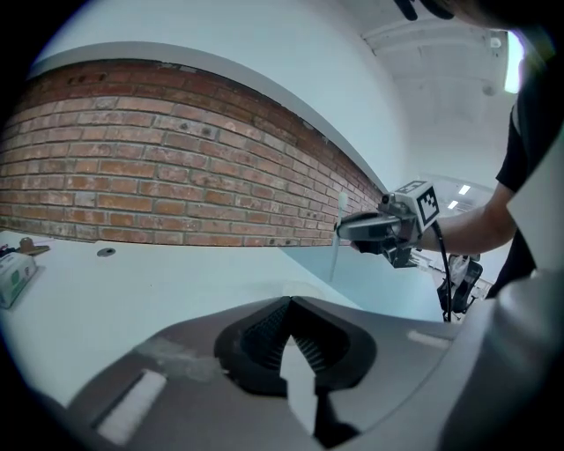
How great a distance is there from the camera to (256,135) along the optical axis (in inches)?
18.32

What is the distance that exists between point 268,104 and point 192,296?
28.12 inches

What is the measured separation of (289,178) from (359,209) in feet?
2.596

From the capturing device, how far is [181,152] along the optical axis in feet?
1.123

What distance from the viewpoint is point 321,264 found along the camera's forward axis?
588 millimetres

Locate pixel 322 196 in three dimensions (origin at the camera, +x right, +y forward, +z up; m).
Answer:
(0.228, 0.773, 0.188)

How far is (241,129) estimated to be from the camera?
0.425 meters

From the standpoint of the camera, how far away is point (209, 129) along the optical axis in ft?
1.203

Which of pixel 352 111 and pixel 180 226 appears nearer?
pixel 180 226

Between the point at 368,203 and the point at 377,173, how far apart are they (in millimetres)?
355

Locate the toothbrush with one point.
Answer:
(336, 240)

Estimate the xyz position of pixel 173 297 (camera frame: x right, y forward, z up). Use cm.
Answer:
(-23.3, 21.3, -14.6)

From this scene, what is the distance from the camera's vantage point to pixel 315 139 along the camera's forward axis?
0.624m

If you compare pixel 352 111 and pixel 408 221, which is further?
pixel 352 111

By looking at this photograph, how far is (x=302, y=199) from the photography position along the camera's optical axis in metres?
0.694

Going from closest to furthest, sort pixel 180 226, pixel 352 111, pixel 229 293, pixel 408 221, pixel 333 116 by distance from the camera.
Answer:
pixel 408 221 < pixel 229 293 < pixel 180 226 < pixel 333 116 < pixel 352 111

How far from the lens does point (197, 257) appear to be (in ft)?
1.274

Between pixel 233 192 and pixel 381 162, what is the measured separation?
1.119 metres
